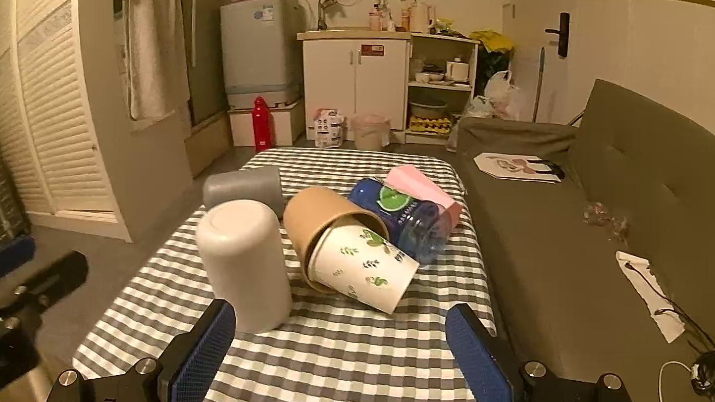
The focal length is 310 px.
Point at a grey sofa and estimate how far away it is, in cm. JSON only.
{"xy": [589, 235], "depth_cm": 68.0}
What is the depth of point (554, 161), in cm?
107.3
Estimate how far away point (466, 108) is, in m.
1.98
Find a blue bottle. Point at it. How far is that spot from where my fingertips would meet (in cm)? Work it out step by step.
Where the fingertips would meet: at (344, 304), depth ≈ 12.9 cm
Blue bottle: at (404, 216), depth ≈ 29.9 cm
Forward = object depth - fingertip depth = 29.9 - 12.9 = 17.0 cm
Right of the fingertips ≈ 6.1 cm
Down from the fingertips ≈ -4.1 cm
Total distance = √(forward² + right² + down²) = √(17.0² + 6.1² + (-4.1)²) = 18.5 cm
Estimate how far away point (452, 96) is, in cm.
205.7
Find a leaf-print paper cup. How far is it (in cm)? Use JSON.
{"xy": [367, 268], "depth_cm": 24.6}
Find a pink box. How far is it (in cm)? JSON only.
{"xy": [424, 188], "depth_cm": 35.9}
